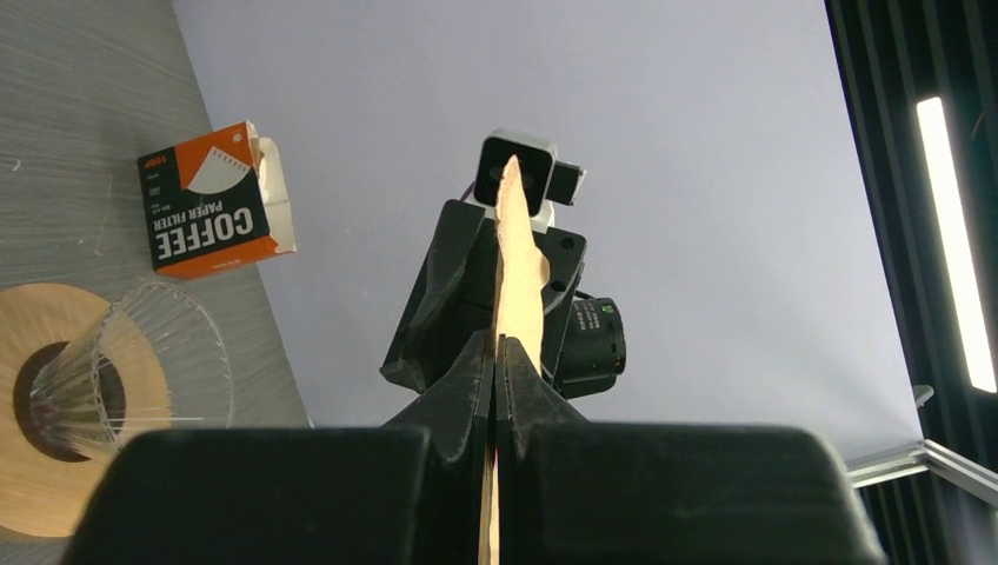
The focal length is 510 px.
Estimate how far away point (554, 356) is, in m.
0.257
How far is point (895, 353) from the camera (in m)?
0.821
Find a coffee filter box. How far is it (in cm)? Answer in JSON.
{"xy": [217, 203], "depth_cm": 53.0}
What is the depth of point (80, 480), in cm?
23.2
